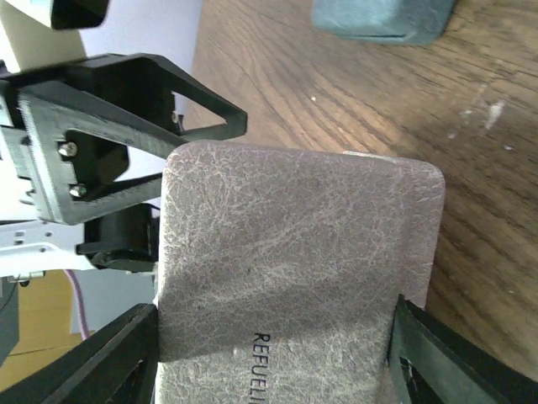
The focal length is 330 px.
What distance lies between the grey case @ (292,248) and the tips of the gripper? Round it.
About 3 cm.
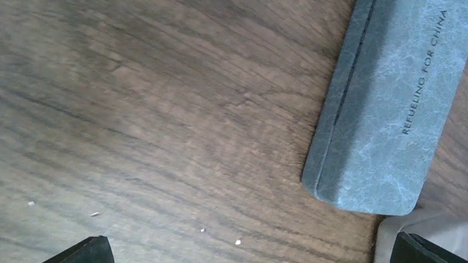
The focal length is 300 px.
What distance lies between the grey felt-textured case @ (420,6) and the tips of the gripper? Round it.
About 14 cm.
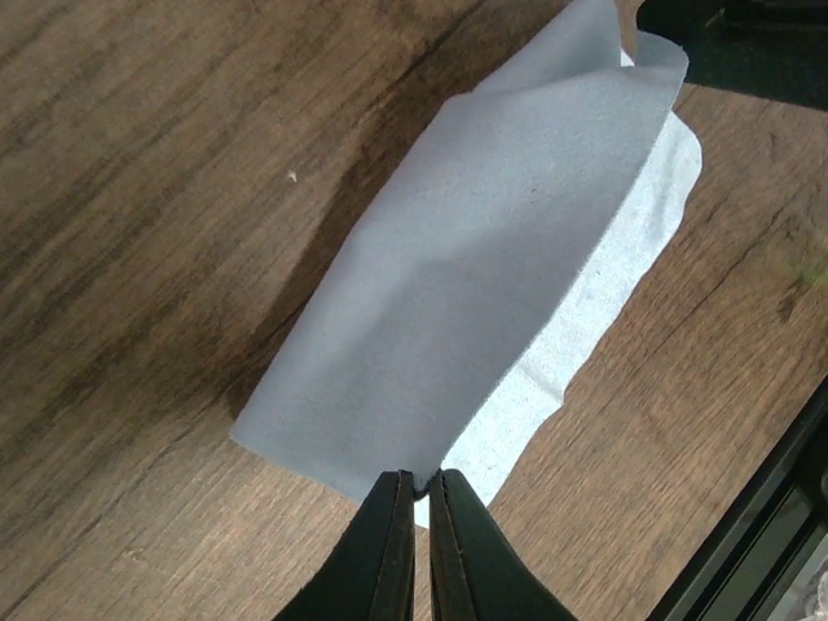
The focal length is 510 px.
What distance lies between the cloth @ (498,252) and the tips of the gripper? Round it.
About 5 cm.
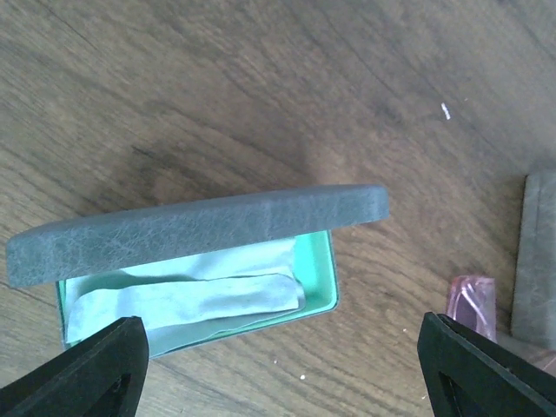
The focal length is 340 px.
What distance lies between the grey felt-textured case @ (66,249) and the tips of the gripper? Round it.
About 8 cm.
